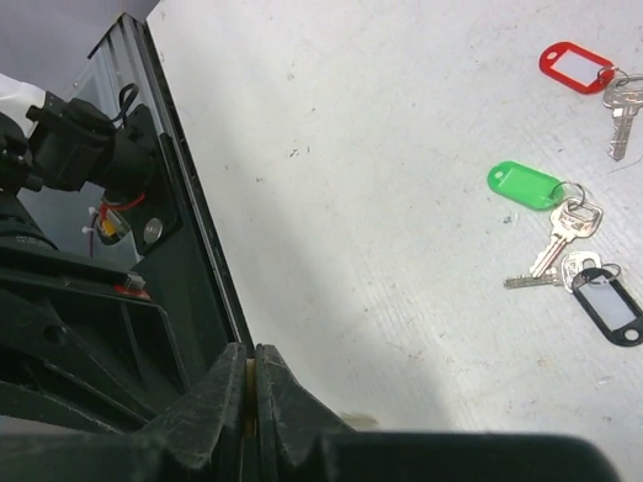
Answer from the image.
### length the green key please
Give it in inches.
1.9

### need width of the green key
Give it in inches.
0.9

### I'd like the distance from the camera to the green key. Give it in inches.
12.4

